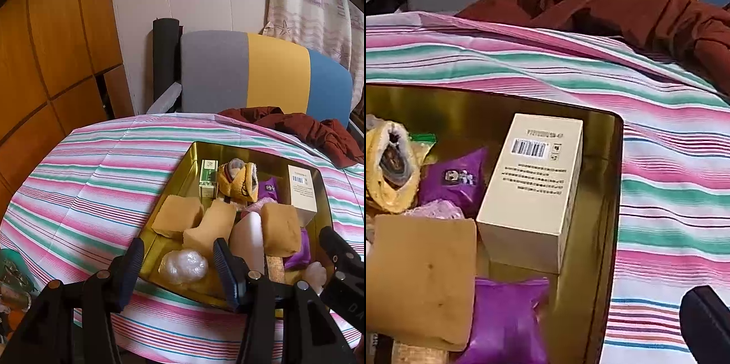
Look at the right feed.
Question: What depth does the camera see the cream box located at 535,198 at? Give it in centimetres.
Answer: 23.0cm

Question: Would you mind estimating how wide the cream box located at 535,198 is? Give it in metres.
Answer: 0.052m

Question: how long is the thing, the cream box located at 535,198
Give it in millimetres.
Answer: 105mm

